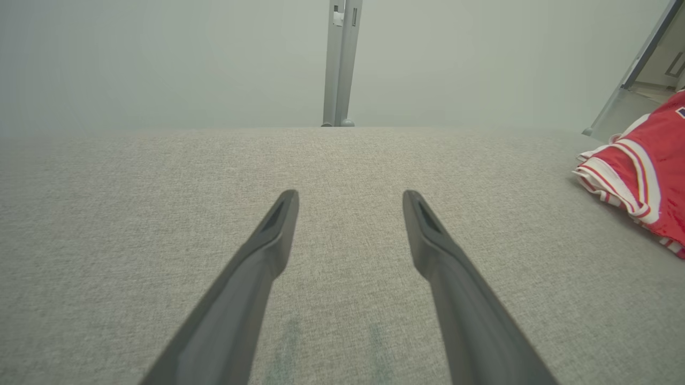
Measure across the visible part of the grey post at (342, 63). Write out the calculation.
True span ≈ 6.6 cm
Edges: (326, 62), (353, 64)
Span in pixels = √((353 - 326)² + (64 - 62)²) = 27 px
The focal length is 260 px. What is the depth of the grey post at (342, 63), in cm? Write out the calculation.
Distance = focal length · true span / span in pixels = 260 · 6.6 / 27 = 63.6 cm
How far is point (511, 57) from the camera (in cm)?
70.4
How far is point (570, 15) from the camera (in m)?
0.652
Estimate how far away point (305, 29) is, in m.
0.541
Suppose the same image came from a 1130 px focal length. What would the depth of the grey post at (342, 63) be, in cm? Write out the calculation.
Distance = focal length · true span / span in pixels = 1130 · 6.6 / 27 = 276.2 cm
